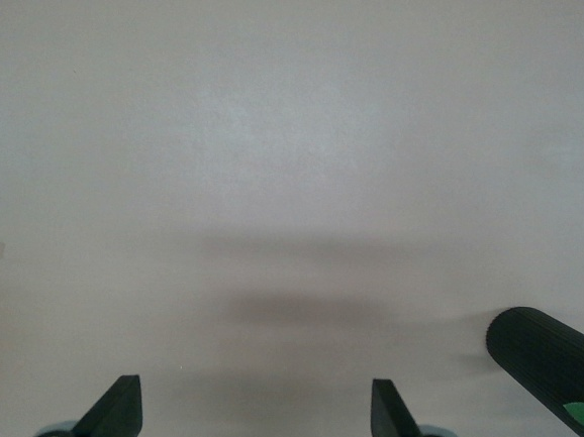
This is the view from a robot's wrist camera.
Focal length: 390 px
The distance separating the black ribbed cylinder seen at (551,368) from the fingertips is 411 mm.
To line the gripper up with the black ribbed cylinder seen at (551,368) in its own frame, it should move 307 mm to the right and 109 mm down.
